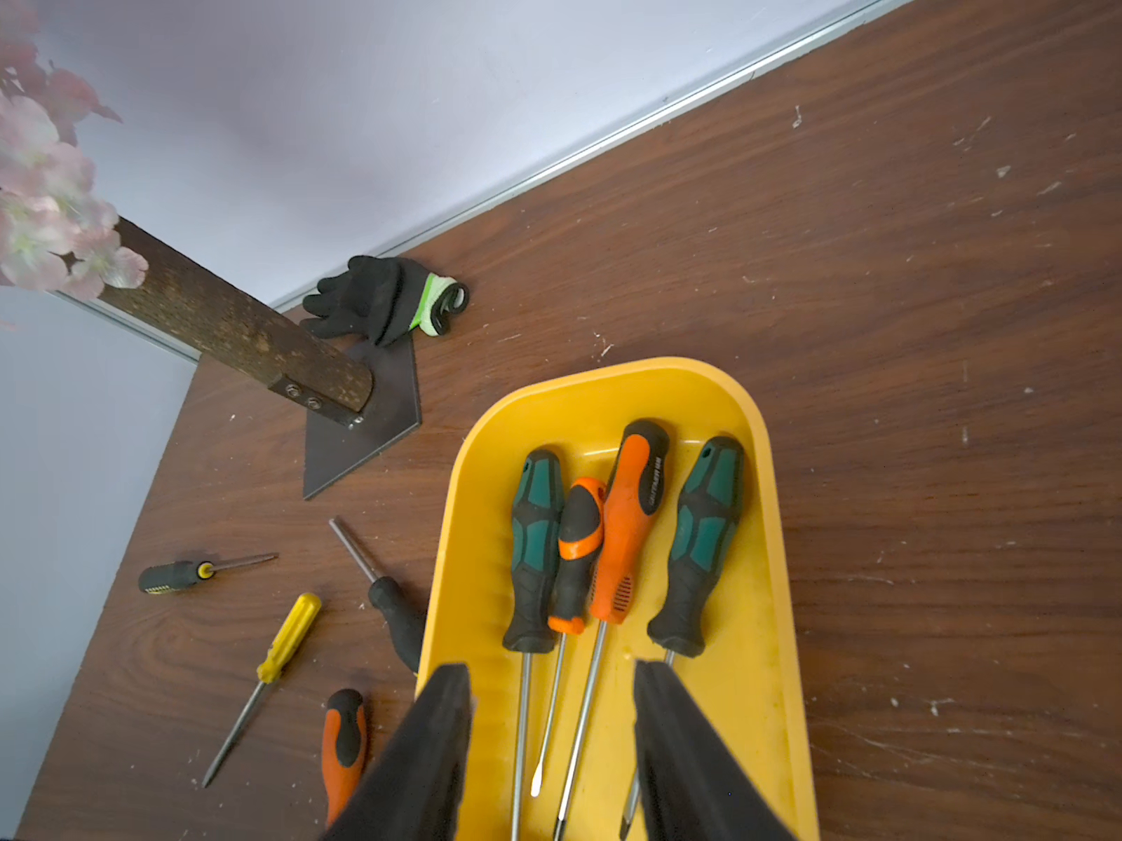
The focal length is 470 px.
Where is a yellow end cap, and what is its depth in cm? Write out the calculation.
Position in the image: (301, 617)
Edges: (263, 682), (314, 594)
Size in pixels = sqrt((314 - 263)^2 + (682 - 594)^2) = 102 px
Physical size: about 7.6 cm
Depth = focal length * physical size / size in pixels = 470 * 7.6 / 102 = 35.0 cm
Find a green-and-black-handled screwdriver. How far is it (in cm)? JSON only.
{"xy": [712, 492], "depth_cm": 22.7}
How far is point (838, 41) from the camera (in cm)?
33.3
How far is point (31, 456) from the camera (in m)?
0.587
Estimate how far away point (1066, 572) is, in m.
0.178
